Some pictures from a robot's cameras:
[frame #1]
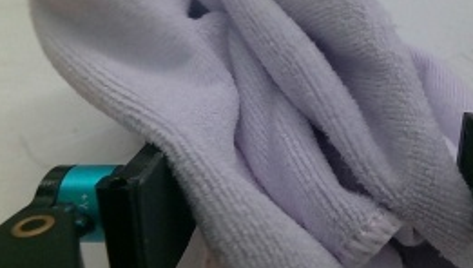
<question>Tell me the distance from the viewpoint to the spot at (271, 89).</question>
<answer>It's 108 mm away.</answer>
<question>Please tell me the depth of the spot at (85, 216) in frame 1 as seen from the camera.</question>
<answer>I'd say 81 mm.</answer>
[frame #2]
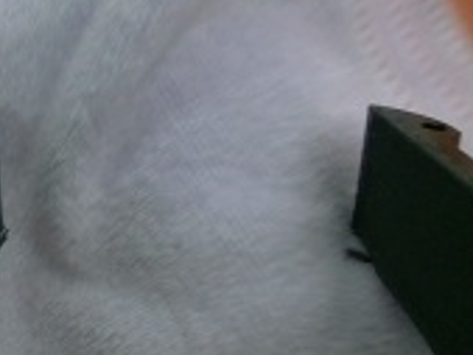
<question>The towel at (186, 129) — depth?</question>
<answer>Approximately 146 mm.</answer>
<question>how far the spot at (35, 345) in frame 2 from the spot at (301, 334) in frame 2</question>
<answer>59 mm</answer>
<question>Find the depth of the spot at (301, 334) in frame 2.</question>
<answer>That's 141 mm.</answer>
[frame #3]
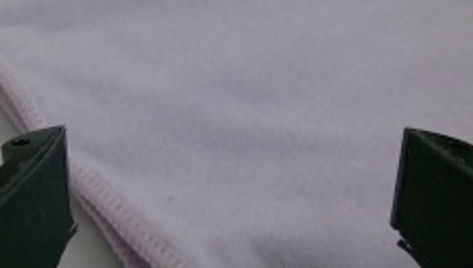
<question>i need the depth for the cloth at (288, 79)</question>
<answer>The cloth at (288, 79) sits about 206 mm away.</answer>
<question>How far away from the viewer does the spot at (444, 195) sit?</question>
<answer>Approximately 85 mm.</answer>
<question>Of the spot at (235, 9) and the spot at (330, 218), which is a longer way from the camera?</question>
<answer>The spot at (235, 9).</answer>
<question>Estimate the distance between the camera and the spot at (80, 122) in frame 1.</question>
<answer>I'd estimate 217 mm.</answer>
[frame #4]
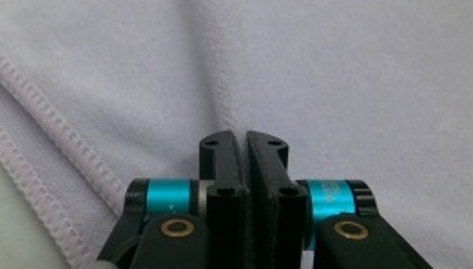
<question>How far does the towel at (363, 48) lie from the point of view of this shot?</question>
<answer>Depth: 180 mm.</answer>
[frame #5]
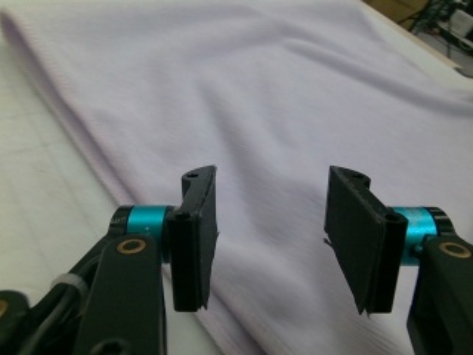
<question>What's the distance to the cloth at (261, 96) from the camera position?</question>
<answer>231 mm.</answer>
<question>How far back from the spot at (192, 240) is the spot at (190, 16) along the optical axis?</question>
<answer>By about 192 mm.</answer>
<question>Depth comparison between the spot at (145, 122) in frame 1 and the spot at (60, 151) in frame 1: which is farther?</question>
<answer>The spot at (60, 151) in frame 1, I'd say.</answer>
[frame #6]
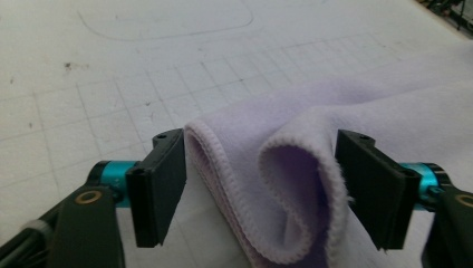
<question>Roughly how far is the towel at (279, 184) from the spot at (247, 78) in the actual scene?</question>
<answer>approx 106 mm</answer>
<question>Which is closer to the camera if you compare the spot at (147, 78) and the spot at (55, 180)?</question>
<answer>Should be the spot at (55, 180).</answer>
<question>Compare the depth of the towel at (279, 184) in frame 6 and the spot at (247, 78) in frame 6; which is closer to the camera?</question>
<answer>Closer: the towel at (279, 184) in frame 6</answer>
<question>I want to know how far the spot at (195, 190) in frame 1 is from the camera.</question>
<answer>I'd estimate 87 mm.</answer>
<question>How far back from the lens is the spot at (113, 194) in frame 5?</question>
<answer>Its depth is about 149 mm.</answer>
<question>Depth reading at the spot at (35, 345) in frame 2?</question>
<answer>Maybe 137 mm.</answer>
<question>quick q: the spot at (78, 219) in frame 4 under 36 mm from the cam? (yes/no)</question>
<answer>no</answer>
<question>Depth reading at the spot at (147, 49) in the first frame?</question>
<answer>That's 106 mm.</answer>
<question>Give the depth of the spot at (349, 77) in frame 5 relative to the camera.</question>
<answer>Approximately 290 mm.</answer>
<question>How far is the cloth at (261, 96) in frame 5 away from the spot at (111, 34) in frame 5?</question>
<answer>That's roughly 113 mm.</answer>
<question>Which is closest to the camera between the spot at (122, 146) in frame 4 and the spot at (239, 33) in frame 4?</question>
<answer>The spot at (122, 146) in frame 4, it seems.</answer>
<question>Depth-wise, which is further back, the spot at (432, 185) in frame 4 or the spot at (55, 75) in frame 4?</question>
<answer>The spot at (432, 185) in frame 4 lies farther out.</answer>
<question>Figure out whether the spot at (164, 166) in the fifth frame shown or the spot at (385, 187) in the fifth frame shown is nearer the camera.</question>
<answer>The spot at (164, 166) in the fifth frame shown is closer to the camera.</answer>
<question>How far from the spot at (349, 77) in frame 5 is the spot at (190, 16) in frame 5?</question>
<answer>Somewhere around 149 mm.</answer>
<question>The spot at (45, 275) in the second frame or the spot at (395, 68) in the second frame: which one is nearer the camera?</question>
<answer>the spot at (45, 275) in the second frame</answer>
